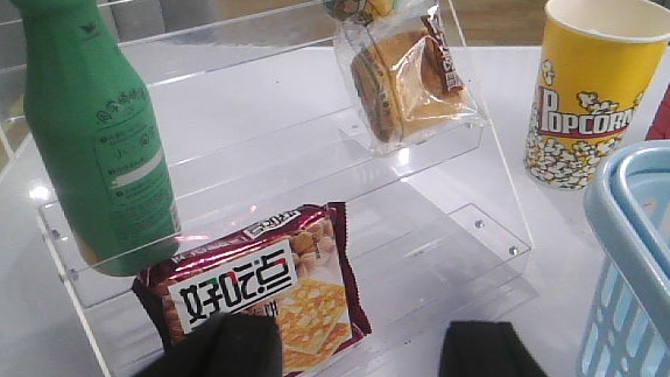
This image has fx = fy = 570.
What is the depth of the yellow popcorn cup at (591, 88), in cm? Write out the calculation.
Physical size ~ 10.0 cm
Opposite edges: (540, 62), (634, 110)
Apparent size = sqrt((634 - 540)**2 + (110 - 62)**2) = 106 px
Distance = focal length * physical size / apparent size = 570 * 10.0 / 106 = 53.8 cm
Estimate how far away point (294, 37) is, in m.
0.430
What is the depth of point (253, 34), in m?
0.408
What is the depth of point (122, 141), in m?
0.317
